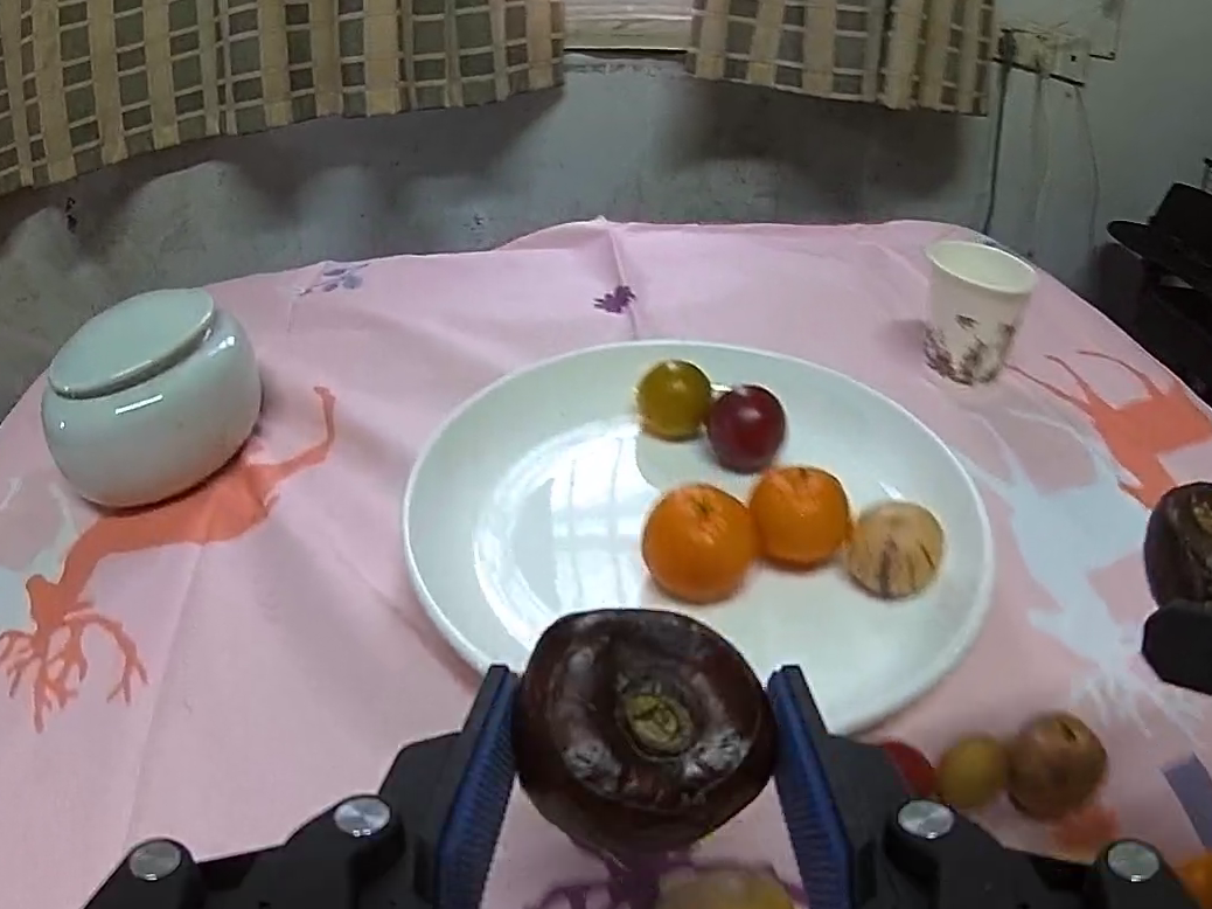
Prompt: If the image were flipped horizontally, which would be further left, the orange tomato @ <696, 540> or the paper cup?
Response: the paper cup

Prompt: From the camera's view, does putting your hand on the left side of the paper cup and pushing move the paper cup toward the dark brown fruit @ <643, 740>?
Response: no

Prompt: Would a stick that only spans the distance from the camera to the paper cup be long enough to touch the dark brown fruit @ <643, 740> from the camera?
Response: yes

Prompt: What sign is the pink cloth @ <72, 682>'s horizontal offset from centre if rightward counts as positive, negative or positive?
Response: negative

